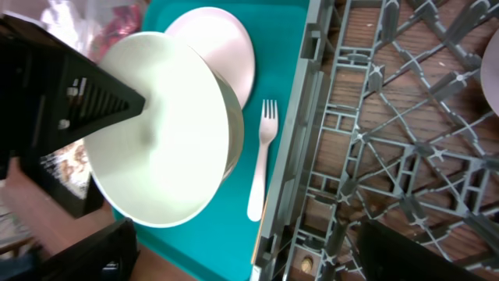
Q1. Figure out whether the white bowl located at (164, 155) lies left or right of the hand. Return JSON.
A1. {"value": "left"}

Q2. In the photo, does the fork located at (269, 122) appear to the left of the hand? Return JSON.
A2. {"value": false}

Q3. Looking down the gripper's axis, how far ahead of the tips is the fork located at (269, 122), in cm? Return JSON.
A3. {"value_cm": 22.9}

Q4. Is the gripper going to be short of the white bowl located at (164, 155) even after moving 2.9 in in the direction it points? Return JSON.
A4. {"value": true}

